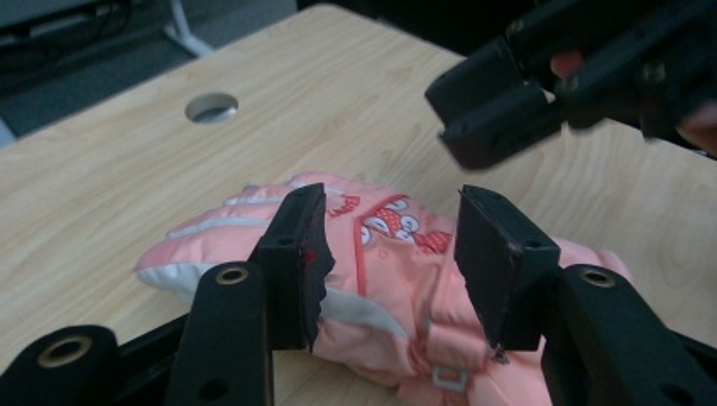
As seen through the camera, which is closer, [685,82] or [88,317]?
[685,82]

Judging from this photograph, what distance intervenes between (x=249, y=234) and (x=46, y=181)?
22.6 cm

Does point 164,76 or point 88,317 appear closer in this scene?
point 88,317

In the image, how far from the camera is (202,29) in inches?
65.29

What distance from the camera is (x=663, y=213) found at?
0.286 metres

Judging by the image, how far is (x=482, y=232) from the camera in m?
0.085

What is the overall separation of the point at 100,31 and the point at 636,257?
2054 mm

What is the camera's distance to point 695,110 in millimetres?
111

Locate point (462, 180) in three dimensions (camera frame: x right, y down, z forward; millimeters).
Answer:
(86, -19, 303)

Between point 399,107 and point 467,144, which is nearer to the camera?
point 467,144

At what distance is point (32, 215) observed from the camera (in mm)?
267

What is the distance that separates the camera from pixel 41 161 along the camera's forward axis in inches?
11.86

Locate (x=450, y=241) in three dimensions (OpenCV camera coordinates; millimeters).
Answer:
(42, 17, 168)

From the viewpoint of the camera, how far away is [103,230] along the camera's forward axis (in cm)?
26.0

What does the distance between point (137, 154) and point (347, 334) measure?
0.861ft

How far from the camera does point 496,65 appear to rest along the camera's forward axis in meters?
0.164
